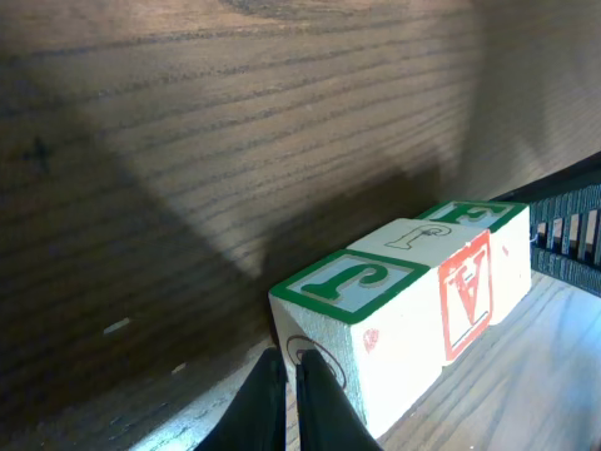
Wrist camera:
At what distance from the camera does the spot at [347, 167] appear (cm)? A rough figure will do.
12 centimeters
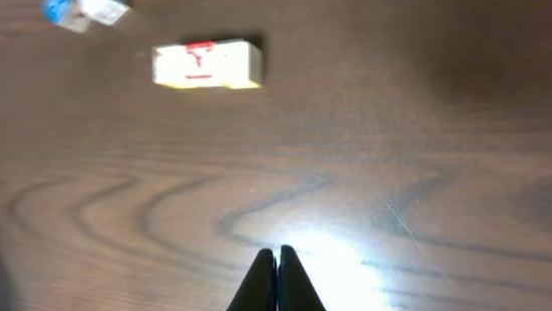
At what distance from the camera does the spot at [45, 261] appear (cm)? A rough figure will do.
38 centimeters
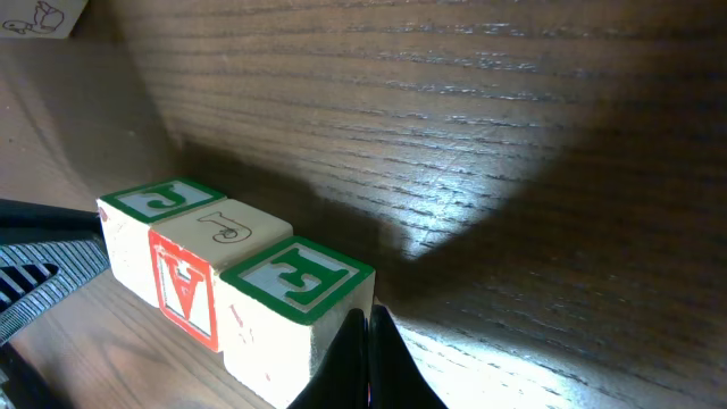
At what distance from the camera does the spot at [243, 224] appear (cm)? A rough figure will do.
11 centimeters
